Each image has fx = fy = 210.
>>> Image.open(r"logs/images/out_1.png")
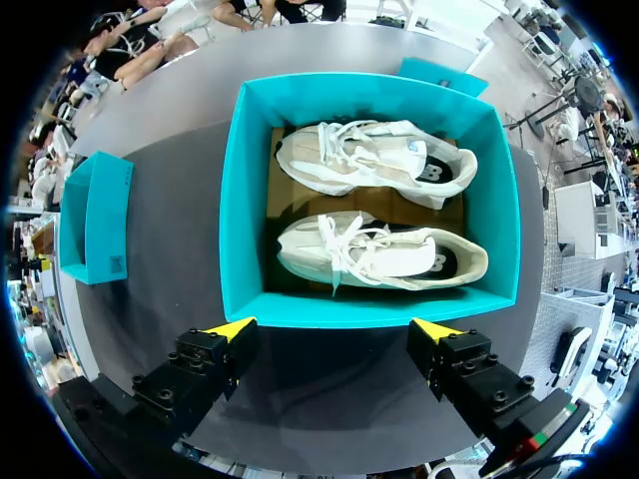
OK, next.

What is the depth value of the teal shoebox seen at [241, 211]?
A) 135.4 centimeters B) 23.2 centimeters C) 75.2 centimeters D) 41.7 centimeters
B) 23.2 centimeters
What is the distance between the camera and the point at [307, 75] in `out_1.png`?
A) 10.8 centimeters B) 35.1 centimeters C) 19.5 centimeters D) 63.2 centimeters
C) 19.5 centimeters
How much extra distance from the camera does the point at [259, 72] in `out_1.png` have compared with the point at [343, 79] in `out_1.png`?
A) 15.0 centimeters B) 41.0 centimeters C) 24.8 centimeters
B) 41.0 centimeters
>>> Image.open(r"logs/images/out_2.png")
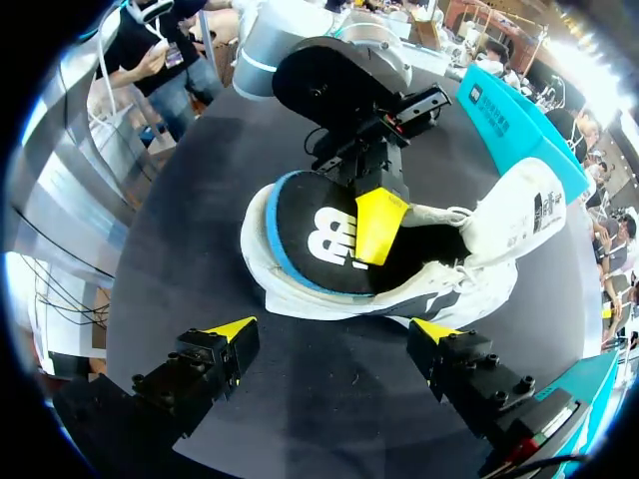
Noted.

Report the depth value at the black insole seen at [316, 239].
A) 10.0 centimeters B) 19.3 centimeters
A) 10.0 centimeters
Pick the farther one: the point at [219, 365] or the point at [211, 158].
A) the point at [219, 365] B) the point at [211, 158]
B) the point at [211, 158]
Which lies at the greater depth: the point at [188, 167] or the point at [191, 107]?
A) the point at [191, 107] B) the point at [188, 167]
A) the point at [191, 107]
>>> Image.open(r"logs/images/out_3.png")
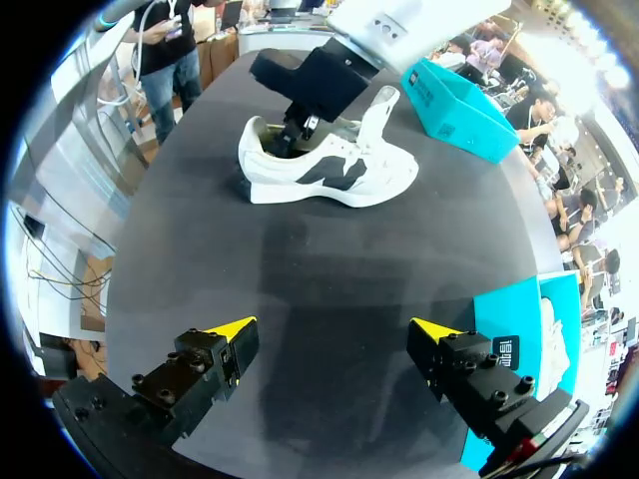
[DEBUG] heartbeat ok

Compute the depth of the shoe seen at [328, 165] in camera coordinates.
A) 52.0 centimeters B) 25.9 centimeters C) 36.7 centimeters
B) 25.9 centimeters
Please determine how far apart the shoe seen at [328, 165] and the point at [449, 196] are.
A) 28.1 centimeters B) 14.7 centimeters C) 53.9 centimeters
A) 28.1 centimeters
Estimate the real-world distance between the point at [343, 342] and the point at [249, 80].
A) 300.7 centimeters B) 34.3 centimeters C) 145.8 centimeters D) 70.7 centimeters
D) 70.7 centimeters
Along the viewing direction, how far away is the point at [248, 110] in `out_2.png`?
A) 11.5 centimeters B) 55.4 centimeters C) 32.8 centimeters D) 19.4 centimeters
C) 32.8 centimeters
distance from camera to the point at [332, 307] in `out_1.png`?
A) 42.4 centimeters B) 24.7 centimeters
B) 24.7 centimeters
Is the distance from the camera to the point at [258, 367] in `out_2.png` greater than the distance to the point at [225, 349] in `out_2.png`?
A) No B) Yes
B) Yes
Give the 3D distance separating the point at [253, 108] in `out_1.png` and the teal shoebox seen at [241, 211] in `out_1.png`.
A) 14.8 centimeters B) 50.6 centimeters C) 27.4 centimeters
A) 14.8 centimeters
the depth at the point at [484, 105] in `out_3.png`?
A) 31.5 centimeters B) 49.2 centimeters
B) 49.2 centimeters
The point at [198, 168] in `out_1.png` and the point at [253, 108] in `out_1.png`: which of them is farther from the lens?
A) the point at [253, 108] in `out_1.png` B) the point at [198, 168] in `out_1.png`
B) the point at [198, 168] in `out_1.png`
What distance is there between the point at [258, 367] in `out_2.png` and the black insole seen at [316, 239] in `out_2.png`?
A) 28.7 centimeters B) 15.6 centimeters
B) 15.6 centimeters
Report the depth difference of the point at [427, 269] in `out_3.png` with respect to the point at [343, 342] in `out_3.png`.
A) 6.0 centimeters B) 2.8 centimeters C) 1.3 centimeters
A) 6.0 centimeters
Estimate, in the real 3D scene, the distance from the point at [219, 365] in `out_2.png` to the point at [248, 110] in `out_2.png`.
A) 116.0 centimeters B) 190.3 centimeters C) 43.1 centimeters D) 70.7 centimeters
C) 43.1 centimeters
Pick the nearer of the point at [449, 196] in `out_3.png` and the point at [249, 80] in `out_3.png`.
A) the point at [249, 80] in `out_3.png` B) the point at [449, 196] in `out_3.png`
B) the point at [449, 196] in `out_3.png`
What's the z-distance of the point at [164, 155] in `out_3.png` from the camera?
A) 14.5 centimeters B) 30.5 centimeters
B) 30.5 centimeters
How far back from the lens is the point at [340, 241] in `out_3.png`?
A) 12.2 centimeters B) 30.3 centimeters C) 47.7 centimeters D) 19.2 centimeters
B) 30.3 centimeters
